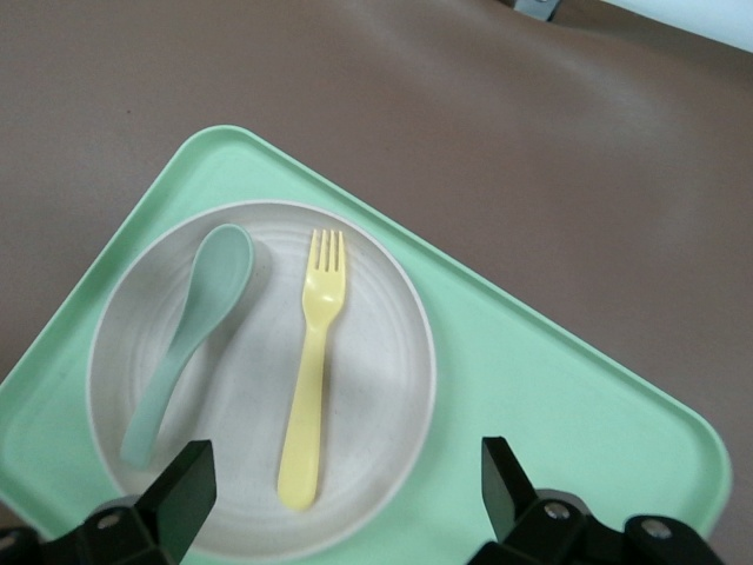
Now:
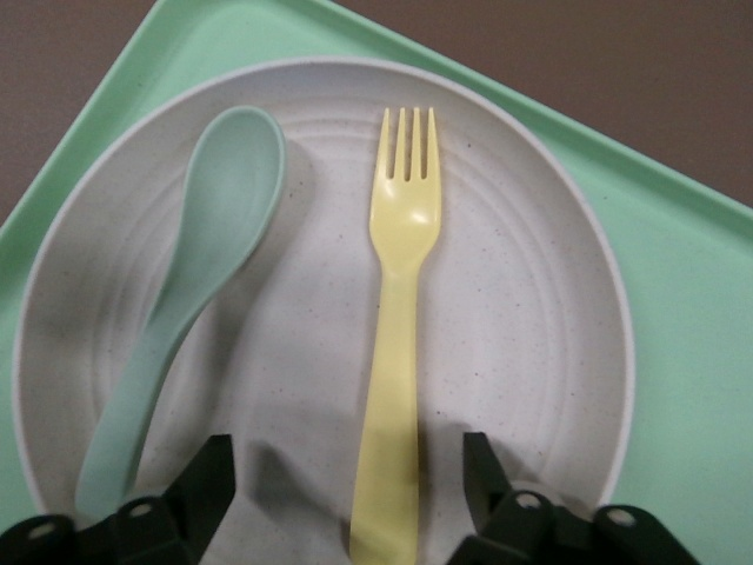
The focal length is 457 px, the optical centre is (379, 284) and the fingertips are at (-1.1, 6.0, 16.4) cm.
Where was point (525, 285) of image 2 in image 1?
[391, 338]
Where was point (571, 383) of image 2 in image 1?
[410, 397]
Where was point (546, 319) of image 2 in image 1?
[401, 359]
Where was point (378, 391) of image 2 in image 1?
[300, 397]
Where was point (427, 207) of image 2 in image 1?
[335, 291]
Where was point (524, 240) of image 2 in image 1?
[392, 312]
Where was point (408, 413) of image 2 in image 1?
[317, 412]
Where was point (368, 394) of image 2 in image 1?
[294, 399]
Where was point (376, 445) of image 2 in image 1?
[297, 430]
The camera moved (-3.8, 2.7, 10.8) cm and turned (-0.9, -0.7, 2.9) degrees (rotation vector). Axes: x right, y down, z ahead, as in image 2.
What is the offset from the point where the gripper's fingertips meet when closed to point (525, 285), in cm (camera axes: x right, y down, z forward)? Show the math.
In image 1: (391, 338)
Lens distortion: small
Without the rotation = (391, 338) rotated by (0.9, 0.7, -2.9) degrees = (399, 330)
Disparity in x = 399 - 525 = -126 px
Pixels from centre = 399 - 379 = 20 px
Depth = (focal length * move right - pixels from centre * move ahead) / disparity = (457 * (-3.8) - 20 * 10.8) / (-126) = (-1736.6 - 216) / (-126) = -1952.6 / (-126) = 15.5 cm
Right of the camera = (x - centre x) * depth / focal length = (525 - 379) * 15.5 / 457 = 5.0 cm
Down from the camera = (y - centre y) * depth / focal length = (285 - 284) * 15.5 / 457 = 0.0 cm
Offset = (right, down, depth) - fingertips = (5.0, 0.0, 15.5) - (-1.1, 6.0, 16.4) = (6.1, -6.0, -0.9) cm
Between the fingers? no
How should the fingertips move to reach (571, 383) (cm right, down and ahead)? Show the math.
In image 1: (410, 397)
Lens distortion: small
Without the rotation = (410, 397) rotated by (0.9, 0.7, -2.9) degrees = (421, 388)
Disparity in x = 421 - 571 = -150 px
Pixels from centre = 421 - 379 = 42 px
Depth = (focal length * move right - pixels from centre * move ahead) / disparity = (457 * (-3.8) - 42 * 10.8) / (-150) = (-1736.6 - 453.6) / (-150) = -2190.2 / (-150) = 14.6 cm
Right of the camera = (x - centre x) * depth / focal length = (571 - 379) * 14.6 / 457 = 6.1 cm
Down from the camera = (y - centre y) * depth / focal length = (383 - 284) * 14.6 / 457 = 3.2 cm
Offset = (right, down, depth) - fingertips = (6.1, 3.2, 14.6) - (-1.1, 6.0, 16.4) = (7.2, -2.8, -1.8) cm
Between the fingers? no
